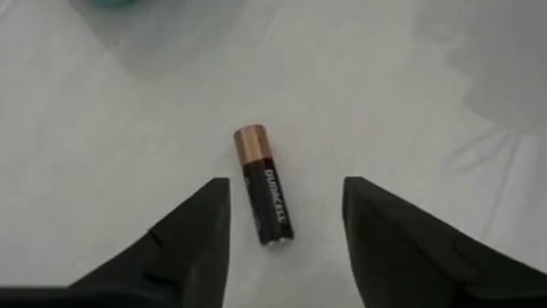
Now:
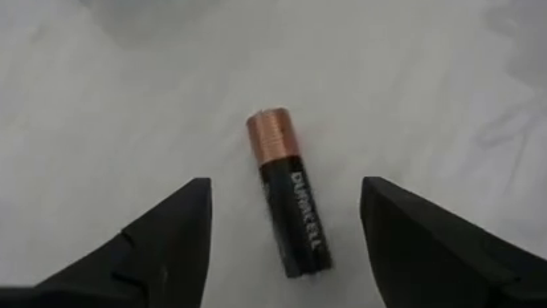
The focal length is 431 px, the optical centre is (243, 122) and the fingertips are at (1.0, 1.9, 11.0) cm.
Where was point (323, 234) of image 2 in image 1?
[288, 213]
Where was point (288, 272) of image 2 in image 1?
[261, 241]
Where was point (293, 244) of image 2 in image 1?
[266, 221]
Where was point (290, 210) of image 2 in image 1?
[265, 196]
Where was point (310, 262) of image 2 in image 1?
[277, 232]
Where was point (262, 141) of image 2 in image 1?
[246, 148]
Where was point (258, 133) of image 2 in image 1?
[243, 142]
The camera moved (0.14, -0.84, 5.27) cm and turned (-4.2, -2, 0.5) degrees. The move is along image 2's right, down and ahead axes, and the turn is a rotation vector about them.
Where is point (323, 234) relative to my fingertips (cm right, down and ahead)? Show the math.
Same point in image 1: (288, 213)
Lens distortion: small
Without the rotation = (288, 213) rotated by (4.2, 2, -0.5) degrees = (303, 180)
Parallax in y = 180 - 234 = -54 px
Pixels from centre = 180 - 122 = 58 px
Depth = (focal length * move down - pixels from centre * move ahead) / parallax = (431 * (-0.84) - 58 * 5.27) / (-54) = (-362.04 - 305.66) / (-54) = -667.7 / (-54) = 12.4 cm
Right of the camera = (x - centre x) * depth / focal length = (323 - 243) * 12.4 / 431 = 2.3 cm
Down from the camera = (y - centre y) * depth / focal length = (234 - 122) * 12.4 / 431 = 3.2 cm
From the fingertips = (right, down, depth) - fingertips = (2.3, 3.2, 12.4) - (1.0, 1.9, 11.0) = (1.3, 1.3, 1.4) cm
Between the fingers? maybe
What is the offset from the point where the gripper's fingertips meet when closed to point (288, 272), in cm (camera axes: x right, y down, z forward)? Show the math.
Same point in image 1: (261, 241)
Lens distortion: small
Without the rotation = (261, 241) rotated by (4.2, 2, -0.5) degrees = (277, 208)
Parallax in y = 208 - 272 = -64 px
Pixels from centre = 208 - 122 = 86 px
Depth = (focal length * move down - pixels from centre * move ahead) / parallax = (431 * (-0.84) - 86 * 5.27) / (-64) = (-362.04 - 453.22) / (-64) = -815.26 / (-64) = 12.7 cm
Right of the camera = (x - centre x) * depth / focal length = (288 - 243) * 12.7 / 431 = 1.3 cm
Down from the camera = (y - centre y) * depth / focal length = (272 - 122) * 12.7 / 431 = 4.4 cm
From the fingertips = (right, down, depth) - fingertips = (1.3, 4.4, 12.7) - (1.0, 1.9, 11.0) = (0.3, 2.5, 1.7) cm
Between the fingers? no
